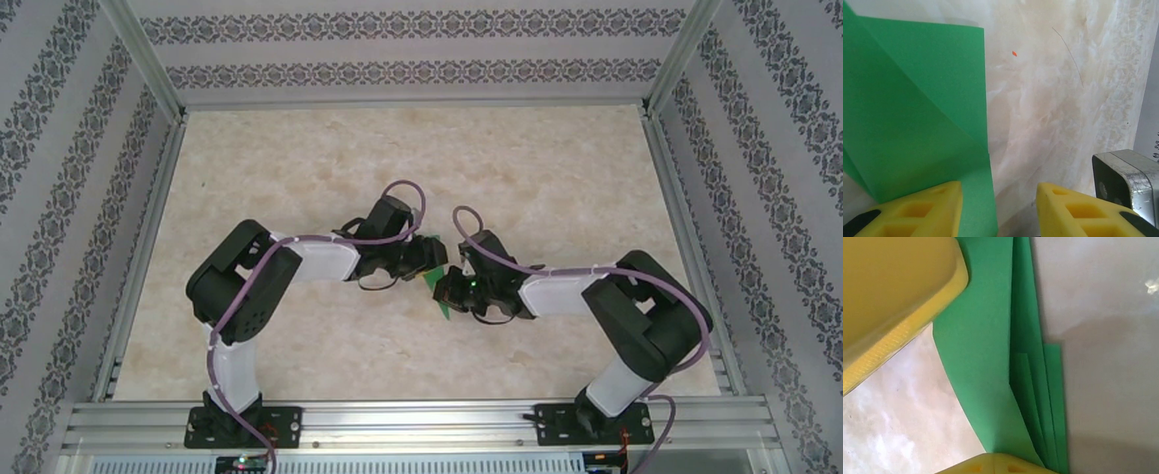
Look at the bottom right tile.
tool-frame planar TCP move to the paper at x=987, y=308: 0.1 inches to the left and 2.0 inches up
